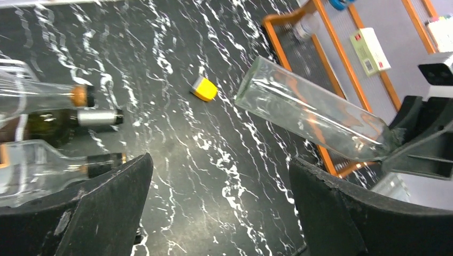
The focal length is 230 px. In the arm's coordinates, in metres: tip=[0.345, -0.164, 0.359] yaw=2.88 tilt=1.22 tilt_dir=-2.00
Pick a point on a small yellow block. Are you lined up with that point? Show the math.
Small yellow block: pixel (203, 89)
Where the gripper would land, going straight down: (148, 188)
Offset right in the image ~ 0.098 m
Offset up in the image ~ 0.220 m
Image right, in the arm's axes = (cos(yaw), sin(yaw)) = (cos(2.88), sin(2.88)) = (-0.966, 0.259)
Image up, in the arm's axes = (-sin(yaw), cos(yaw)) = (-0.259, -0.966)
Move = offset right * image right + offset up * image up = 0.098 * (-0.966, 0.259) + 0.220 * (-0.259, -0.966) = (-0.152, -0.187) m
Goal = tip + move = (0.345, -0.164) + (-0.152, -0.187) = (0.193, -0.351) m
Length of the move = sqrt((-0.152)**2 + (-0.187)**2) = 0.241 m
Lined up (within 0.02 m)? 0.241 >= 0.02, so no
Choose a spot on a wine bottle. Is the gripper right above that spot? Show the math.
Wine bottle: pixel (40, 172)
Where the gripper would land, going straight down: (148, 188)
Offset right in the image ~ -0.139 m
Offset up in the image ~ 0.005 m
Image right, in the arm's axes = (cos(yaw), sin(yaw)) = (cos(2.88), sin(2.88)) = (-0.966, 0.259)
Image up, in the arm's axes = (-sin(yaw), cos(yaw)) = (-0.259, -0.966)
Move = offset right * image right + offset up * image up = -0.139 * (-0.966, 0.259) + 0.005 * (-0.259, -0.966) = (0.133, -0.041) m
Goal = tip + move = (0.345, -0.164) + (0.133, -0.041) = (0.478, -0.205) m
Length of the move = sqrt(0.133**2 + (-0.041)**2) = 0.139 m
Lined up (within 0.02 m)? 0.139 >= 0.02, so no
